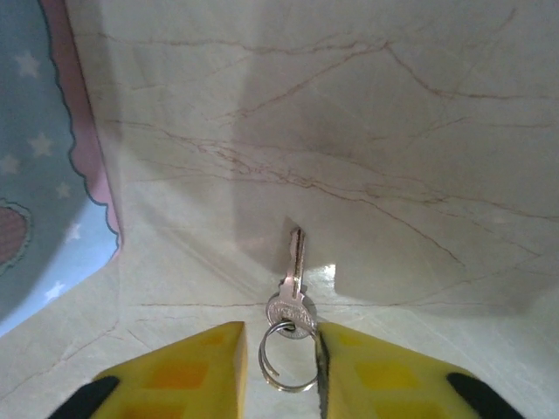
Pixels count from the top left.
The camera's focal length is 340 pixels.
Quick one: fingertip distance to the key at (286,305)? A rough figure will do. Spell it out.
two centimetres
